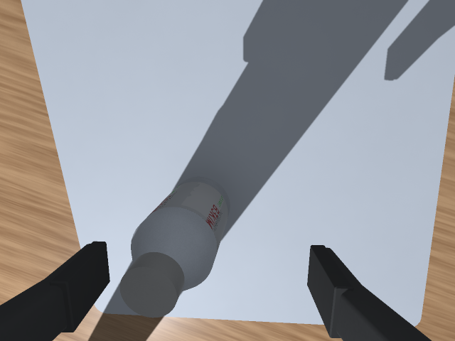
Fingertips: closer than 20 mm to the bottle?
a: No
b: Yes
a
How far is the point at <54, 130> beyond where the jaws currently end, along the gripper axis?
a: 132 mm
b: 75 mm
a
how far to the point at <185, 145> from the fingertips
a: 261 mm
b: 127 mm
b
Find the distance between the point at <454, 290> and the camera.
a: 147 mm
b: 231 mm
b
